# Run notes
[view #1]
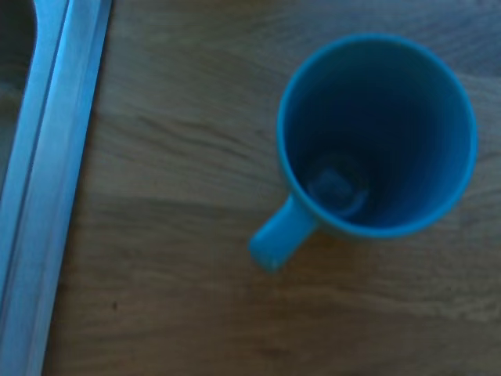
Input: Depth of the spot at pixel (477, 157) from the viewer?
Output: 302 millimeters.
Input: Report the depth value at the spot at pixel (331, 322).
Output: 275 millimeters.
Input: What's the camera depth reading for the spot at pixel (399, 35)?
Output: 316 millimeters.
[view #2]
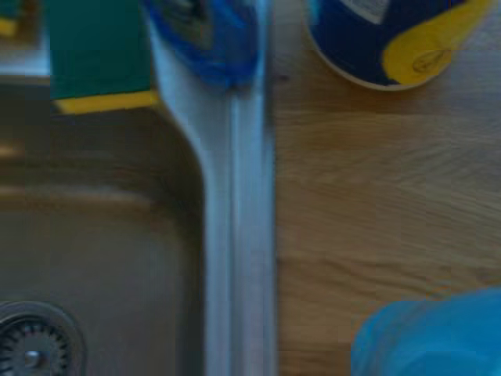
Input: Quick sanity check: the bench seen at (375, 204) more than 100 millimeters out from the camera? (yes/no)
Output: Yes.
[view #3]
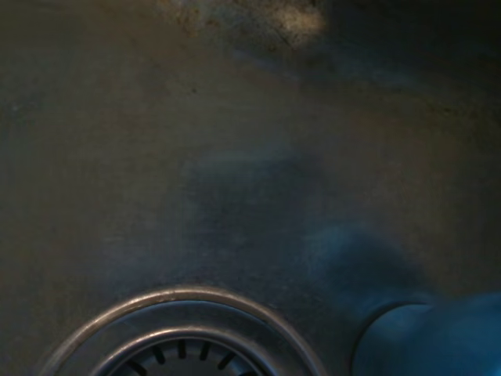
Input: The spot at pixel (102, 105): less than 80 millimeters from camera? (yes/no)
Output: No.
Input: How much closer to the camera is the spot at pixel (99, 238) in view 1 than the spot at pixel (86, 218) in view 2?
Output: 170 millimeters.
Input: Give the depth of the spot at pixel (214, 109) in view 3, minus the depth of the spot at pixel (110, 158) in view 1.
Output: -132 millimeters.
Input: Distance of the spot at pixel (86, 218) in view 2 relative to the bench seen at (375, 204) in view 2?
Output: 281 millimeters.
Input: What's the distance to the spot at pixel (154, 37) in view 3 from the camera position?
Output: 154 millimeters.
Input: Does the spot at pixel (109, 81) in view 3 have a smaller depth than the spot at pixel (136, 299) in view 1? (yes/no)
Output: Yes.
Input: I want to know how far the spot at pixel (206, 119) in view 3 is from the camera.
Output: 154 millimeters.
